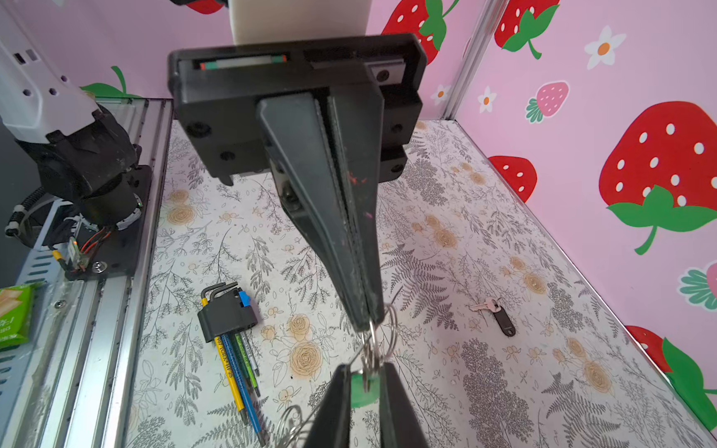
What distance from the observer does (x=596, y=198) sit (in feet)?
1.70

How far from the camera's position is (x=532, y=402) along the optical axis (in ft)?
1.21

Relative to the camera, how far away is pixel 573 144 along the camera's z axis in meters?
0.55

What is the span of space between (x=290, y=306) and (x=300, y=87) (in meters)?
0.34

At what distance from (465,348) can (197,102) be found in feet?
1.39

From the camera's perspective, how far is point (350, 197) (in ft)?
0.32

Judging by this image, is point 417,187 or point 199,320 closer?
point 199,320

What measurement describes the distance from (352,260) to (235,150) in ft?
0.24

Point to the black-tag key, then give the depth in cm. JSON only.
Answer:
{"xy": [499, 318], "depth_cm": 43.6}

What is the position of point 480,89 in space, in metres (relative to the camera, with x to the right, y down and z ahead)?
(0.334, -0.345, 0.751)

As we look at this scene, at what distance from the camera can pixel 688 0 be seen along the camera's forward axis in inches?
15.22

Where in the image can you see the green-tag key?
(364,389)

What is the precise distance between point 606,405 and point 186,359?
56.1 centimetres

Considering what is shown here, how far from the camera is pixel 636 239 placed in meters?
0.47

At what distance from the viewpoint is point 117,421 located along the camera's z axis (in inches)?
11.34

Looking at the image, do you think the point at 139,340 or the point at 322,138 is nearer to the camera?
the point at 322,138

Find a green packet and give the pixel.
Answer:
(0, 320)

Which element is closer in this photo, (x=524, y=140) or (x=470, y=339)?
(x=470, y=339)

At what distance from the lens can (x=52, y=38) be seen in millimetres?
510

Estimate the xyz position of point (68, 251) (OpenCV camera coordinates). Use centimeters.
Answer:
(-37.1, 3.3, 36.5)
